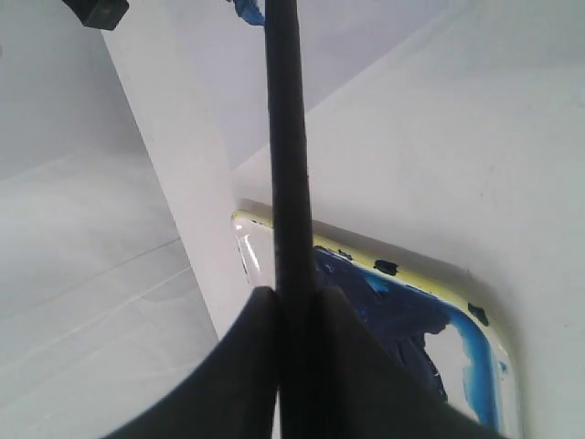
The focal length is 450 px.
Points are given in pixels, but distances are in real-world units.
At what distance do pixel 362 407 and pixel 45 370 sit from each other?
67.5 centimetres

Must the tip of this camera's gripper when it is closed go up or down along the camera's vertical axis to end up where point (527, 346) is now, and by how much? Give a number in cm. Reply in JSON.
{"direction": "down", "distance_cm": 3.1}

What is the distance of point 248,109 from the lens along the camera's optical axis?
32.6 cm

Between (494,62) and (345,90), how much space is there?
84 millimetres

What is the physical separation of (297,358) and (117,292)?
24.44 inches

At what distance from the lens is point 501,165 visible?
0.564ft

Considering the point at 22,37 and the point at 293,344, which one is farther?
the point at 22,37

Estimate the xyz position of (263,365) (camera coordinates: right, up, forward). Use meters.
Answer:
(-0.005, -0.030, 0.083)

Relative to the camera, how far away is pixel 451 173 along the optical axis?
0.193 metres

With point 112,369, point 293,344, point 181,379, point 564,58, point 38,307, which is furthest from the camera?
point 181,379

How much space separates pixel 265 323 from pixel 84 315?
2.048 feet

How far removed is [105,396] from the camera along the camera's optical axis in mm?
654

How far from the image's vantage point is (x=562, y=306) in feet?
0.567

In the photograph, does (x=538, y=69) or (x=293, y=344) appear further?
(x=538, y=69)

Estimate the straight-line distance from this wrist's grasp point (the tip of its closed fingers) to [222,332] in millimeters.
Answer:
555

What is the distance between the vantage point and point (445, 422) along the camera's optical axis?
2.46 inches

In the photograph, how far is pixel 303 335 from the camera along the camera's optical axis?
9.7cm

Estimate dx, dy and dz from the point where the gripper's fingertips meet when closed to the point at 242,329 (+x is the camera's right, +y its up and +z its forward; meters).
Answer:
(-0.012, 0.005, -0.028)

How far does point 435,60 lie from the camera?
17.8 centimetres

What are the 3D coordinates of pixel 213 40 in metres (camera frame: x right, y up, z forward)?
(-0.058, 0.116, 0.332)

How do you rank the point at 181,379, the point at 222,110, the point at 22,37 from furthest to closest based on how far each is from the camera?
the point at 181,379, the point at 22,37, the point at 222,110

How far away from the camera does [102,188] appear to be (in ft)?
2.039

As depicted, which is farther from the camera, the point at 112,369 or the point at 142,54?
the point at 112,369

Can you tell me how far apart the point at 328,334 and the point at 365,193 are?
0.162 metres

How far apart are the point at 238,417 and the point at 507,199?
0.146m

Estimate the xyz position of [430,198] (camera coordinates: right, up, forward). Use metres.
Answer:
(0.064, 0.000, 0.208)

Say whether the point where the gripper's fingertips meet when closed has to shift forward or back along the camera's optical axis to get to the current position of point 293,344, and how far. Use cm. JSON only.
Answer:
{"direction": "back", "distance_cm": 2.3}
